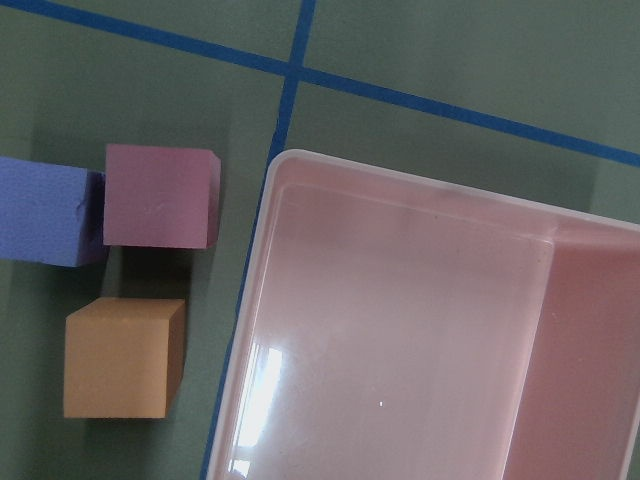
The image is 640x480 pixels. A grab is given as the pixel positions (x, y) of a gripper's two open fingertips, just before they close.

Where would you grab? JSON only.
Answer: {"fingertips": [[61, 356], [199, 349]]}

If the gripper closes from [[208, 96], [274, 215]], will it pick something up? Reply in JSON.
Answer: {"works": false, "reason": "slips"}

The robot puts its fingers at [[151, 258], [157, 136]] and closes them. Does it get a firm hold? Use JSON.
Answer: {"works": true}

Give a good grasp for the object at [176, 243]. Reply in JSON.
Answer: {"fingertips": [[145, 257], [195, 141]]}

